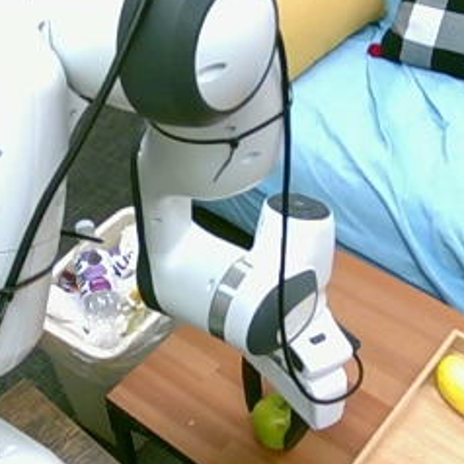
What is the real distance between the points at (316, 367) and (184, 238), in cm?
20.5
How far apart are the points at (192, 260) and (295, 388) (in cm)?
22.3
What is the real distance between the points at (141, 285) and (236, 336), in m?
0.116
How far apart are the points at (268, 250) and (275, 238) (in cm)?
1.5
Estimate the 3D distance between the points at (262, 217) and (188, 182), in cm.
20.6
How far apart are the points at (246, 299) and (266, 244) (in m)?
0.064
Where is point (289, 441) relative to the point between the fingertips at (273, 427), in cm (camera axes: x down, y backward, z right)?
0.7, 5.0, 1.6
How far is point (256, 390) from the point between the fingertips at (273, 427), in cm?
5.3
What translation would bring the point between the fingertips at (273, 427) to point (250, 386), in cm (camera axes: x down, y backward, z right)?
-5.4, 0.1, -3.1
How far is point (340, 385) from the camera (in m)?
0.864
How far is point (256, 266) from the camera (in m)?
0.760
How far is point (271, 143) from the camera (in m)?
0.573
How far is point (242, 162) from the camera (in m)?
0.575
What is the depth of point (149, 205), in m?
0.708
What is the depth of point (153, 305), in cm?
80.7
